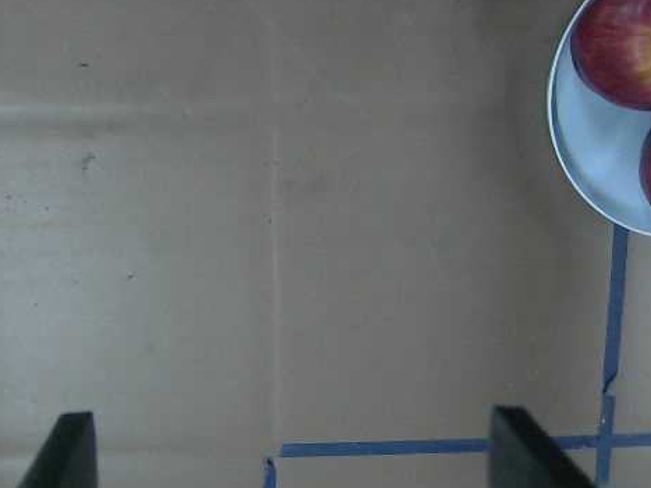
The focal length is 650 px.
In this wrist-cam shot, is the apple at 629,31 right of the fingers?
Yes.

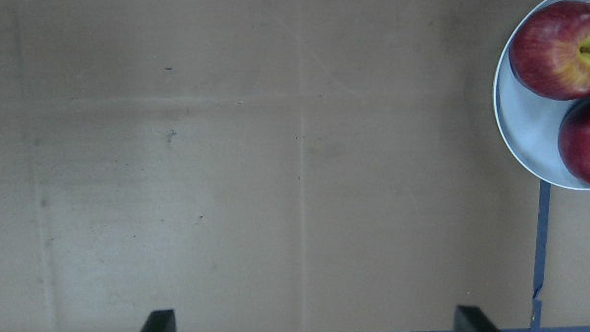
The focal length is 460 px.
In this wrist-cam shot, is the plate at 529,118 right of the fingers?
Yes.

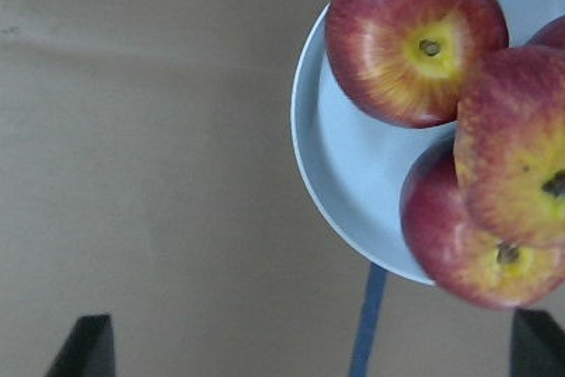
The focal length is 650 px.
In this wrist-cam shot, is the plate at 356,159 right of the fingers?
Yes.

